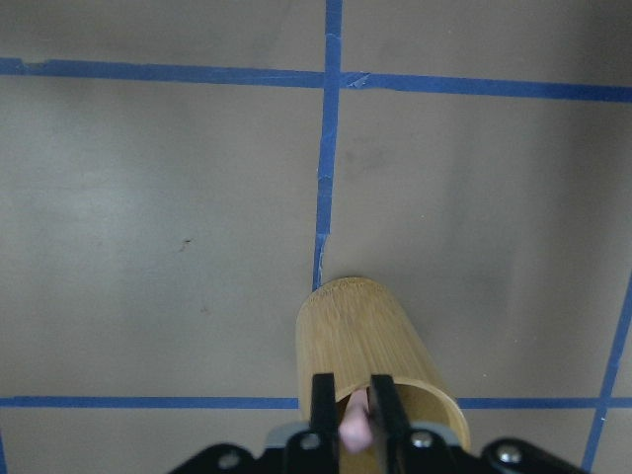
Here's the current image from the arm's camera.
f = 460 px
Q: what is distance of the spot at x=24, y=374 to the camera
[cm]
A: about 33.5 centimetres
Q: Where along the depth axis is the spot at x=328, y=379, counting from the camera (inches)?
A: about 5.9 inches
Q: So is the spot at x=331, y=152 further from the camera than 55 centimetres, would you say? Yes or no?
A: no
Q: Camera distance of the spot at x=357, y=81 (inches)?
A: about 11.4 inches
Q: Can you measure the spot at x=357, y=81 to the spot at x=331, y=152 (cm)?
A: about 4.8 centimetres
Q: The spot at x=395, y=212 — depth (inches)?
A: about 12.4 inches
